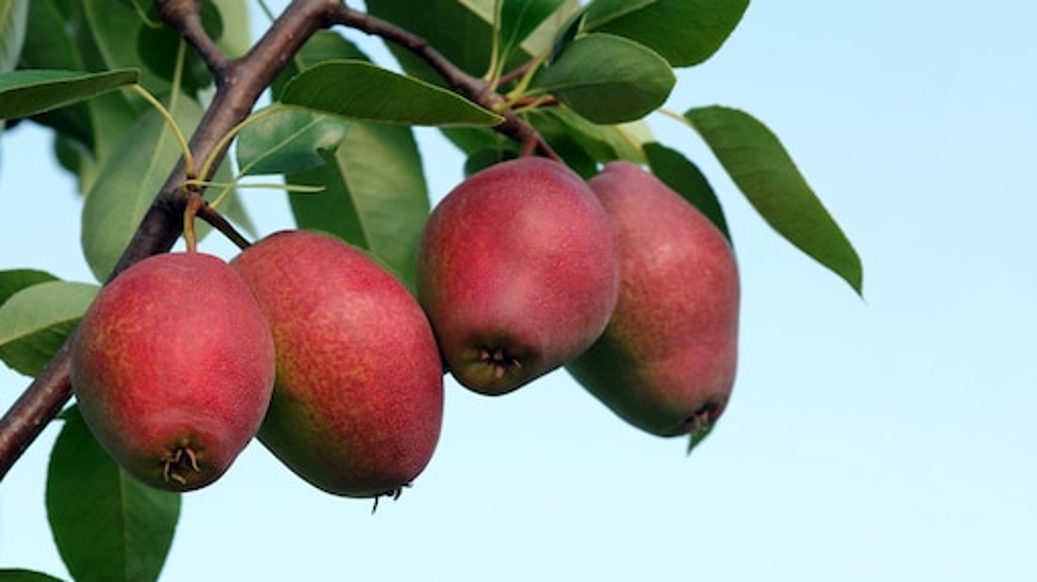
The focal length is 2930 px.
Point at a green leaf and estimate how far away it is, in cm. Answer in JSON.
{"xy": [107, 521], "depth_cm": 94.1}
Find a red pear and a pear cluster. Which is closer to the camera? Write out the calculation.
Red pear: at (664, 311), depth ~ 89.2 cm
Pear cluster: at (397, 348), depth ~ 79.8 cm
Depths: 79.8 < 89.2
Answer: pear cluster
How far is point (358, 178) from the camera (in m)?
1.01
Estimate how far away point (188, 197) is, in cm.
80.9
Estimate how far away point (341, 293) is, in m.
0.80
